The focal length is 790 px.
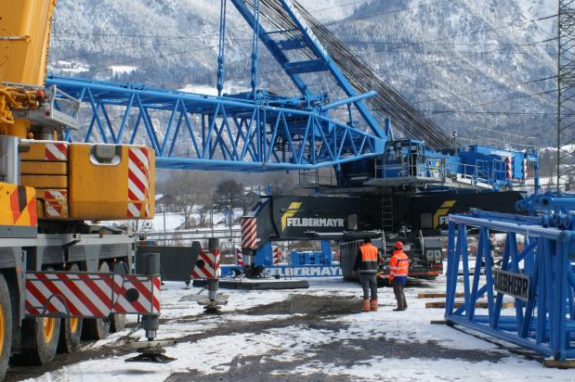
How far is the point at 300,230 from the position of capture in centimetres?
2244

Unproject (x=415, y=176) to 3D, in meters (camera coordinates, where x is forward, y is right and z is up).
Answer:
(24.74, 4.03, 0.46)

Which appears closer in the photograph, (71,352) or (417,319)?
(71,352)

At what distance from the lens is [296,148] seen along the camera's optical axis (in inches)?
1021

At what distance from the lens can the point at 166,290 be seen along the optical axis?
67.7ft

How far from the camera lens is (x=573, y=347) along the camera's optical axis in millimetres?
9815

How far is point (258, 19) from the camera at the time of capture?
2699cm

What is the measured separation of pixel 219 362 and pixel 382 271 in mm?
12660

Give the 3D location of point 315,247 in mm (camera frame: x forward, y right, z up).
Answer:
(49810, 1760, -3532)

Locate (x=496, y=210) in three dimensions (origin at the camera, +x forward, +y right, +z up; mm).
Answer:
(23498, 6300, -569)

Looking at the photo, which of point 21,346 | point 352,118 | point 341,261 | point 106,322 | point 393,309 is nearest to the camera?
point 21,346

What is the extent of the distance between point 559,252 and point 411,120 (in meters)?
23.0

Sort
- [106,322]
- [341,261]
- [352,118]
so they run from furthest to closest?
[352,118] > [341,261] > [106,322]

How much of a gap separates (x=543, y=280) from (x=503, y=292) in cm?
126

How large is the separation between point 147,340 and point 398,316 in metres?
5.73

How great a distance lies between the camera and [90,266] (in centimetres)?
1119

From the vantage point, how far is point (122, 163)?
990 cm

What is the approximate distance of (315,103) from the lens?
83.4 feet

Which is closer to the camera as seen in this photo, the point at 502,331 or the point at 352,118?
the point at 502,331

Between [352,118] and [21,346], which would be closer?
[21,346]

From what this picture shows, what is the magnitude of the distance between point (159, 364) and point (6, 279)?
1995 millimetres

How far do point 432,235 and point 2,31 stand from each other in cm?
1721

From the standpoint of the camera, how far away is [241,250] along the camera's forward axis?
22707 millimetres
